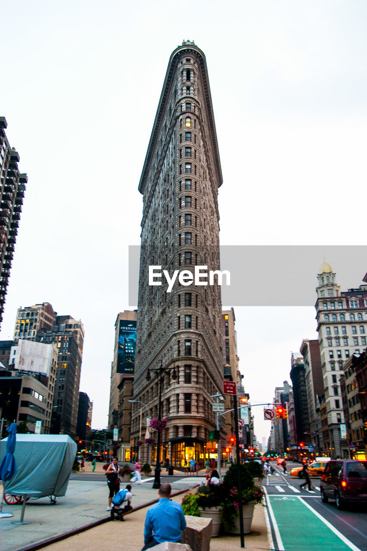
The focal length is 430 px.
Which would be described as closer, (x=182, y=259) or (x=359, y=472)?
(x=359, y=472)

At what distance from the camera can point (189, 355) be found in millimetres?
63156

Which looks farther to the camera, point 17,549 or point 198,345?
point 198,345

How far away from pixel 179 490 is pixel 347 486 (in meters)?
10.1

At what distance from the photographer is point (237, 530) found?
39.1 ft

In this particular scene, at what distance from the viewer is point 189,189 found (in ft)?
246

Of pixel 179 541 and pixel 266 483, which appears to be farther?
pixel 266 483

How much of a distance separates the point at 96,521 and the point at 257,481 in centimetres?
1304

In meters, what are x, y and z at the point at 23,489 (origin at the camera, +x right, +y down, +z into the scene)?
(-6.13, 8.20, 16.53)

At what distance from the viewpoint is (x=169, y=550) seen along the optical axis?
5.52 meters

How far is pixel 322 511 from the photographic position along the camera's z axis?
17.5 m

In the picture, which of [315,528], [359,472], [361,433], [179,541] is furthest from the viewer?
[361,433]

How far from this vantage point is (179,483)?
31547 millimetres

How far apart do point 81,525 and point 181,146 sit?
241ft

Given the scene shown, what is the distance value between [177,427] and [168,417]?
195cm

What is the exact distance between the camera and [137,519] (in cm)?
1486

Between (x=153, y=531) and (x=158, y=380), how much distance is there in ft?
226

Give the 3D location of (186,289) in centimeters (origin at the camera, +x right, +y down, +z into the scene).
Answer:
(46, 209, 6656)

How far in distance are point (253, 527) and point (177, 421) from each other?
155ft

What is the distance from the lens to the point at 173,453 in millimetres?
59156

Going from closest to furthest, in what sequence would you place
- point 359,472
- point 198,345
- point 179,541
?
point 179,541, point 359,472, point 198,345

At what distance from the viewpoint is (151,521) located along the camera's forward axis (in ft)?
21.9

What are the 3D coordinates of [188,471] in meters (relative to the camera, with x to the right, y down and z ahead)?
(0.58, 23.84, 52.50)
